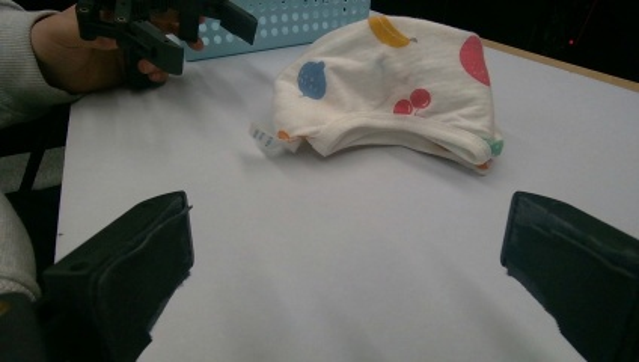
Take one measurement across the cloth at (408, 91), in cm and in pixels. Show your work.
Physical size ≈ 15.6 cm
Edges: (275, 81), (492, 98)
Size in pixels = √((492 − 275)² + (98 − 81)²) = 218 px
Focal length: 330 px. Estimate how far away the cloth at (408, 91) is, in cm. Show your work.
Depth = focal length × physical size / size in pixels = 330 × 15.6 / 218 = 23.6 cm
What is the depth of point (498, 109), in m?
0.307
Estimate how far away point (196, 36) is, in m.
0.319
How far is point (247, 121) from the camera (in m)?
0.282
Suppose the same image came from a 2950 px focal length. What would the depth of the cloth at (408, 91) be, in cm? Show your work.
Depth = focal length × physical size / size in pixels = 2950 × 15.6 / 218 = 211.1 cm
